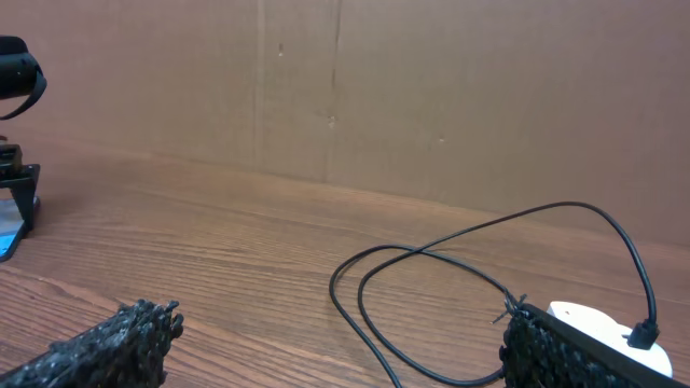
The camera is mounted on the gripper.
Measured from the camera, the spot at pixel (590,258) is 49.3 centimetres away.
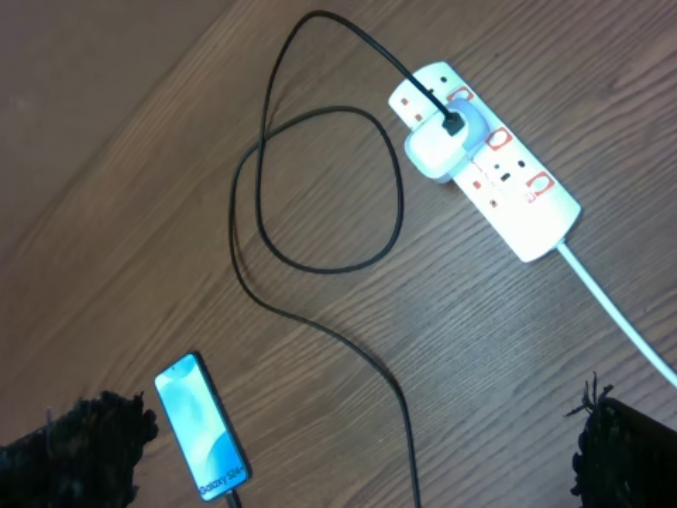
Measured from the camera, the spot at pixel (443,366) is 42.9 centimetres away.
